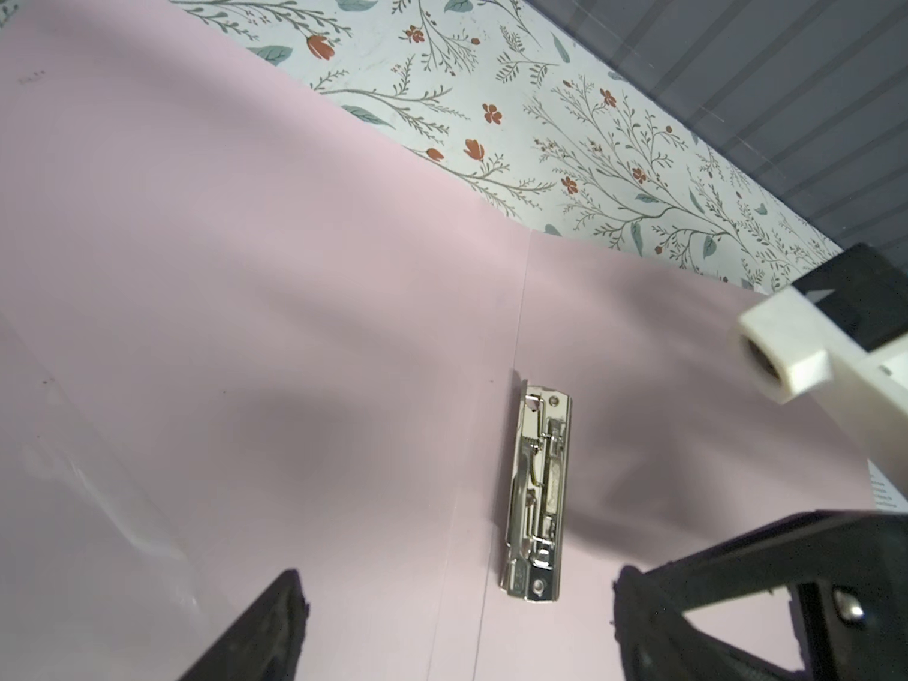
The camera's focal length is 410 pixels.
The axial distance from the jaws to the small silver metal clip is 9.1 cm.
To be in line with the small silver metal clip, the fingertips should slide 4.3 cm to the right.
